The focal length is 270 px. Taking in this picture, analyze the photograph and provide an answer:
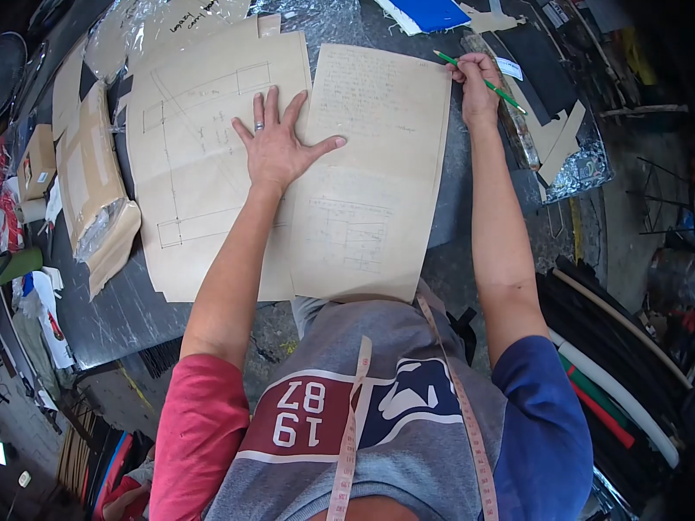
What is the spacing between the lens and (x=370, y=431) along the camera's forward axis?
21.1 cm

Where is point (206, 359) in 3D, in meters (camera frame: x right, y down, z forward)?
(-0.143, 0.100, 0.231)

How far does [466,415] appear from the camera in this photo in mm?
201

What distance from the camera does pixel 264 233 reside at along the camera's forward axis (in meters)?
0.344

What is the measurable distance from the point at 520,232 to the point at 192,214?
53.5 centimetres

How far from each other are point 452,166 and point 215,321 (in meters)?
0.412

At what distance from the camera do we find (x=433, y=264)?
1321 millimetres

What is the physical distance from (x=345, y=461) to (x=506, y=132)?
0.515 meters

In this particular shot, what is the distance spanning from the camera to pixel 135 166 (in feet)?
1.310

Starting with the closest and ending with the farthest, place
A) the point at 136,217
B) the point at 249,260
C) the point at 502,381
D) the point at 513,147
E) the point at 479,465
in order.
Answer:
the point at 479,465 < the point at 502,381 < the point at 249,260 < the point at 513,147 < the point at 136,217

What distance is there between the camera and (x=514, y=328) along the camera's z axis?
0.250 meters

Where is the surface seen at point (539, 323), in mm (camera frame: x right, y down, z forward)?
(220, 68, 241)

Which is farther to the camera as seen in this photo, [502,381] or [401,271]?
[401,271]

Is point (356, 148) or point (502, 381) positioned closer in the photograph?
point (502, 381)

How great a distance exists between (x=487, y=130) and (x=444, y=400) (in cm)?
35.3

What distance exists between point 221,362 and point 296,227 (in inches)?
10.00

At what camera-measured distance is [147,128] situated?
0.371 m

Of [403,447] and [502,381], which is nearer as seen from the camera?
[403,447]

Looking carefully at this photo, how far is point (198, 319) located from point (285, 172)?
0.805 ft

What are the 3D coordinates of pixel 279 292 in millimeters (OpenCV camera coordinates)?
(-122, 57, 464)

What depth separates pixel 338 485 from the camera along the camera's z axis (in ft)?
0.437

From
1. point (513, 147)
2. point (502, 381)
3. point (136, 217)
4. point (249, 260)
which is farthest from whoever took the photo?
point (136, 217)

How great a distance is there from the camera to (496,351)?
26.3 centimetres
